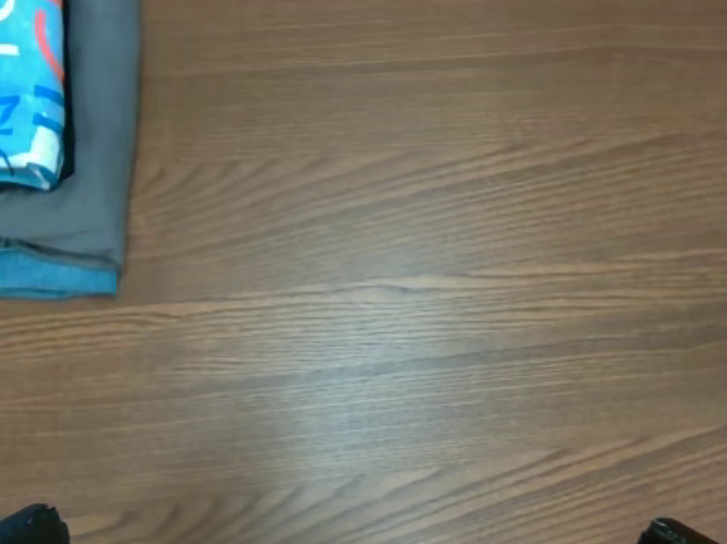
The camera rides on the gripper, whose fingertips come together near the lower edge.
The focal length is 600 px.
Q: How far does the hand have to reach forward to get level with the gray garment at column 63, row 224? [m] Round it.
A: 0.36m.
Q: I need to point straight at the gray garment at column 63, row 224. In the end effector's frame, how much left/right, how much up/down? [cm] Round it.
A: Left 22cm / down 5cm.
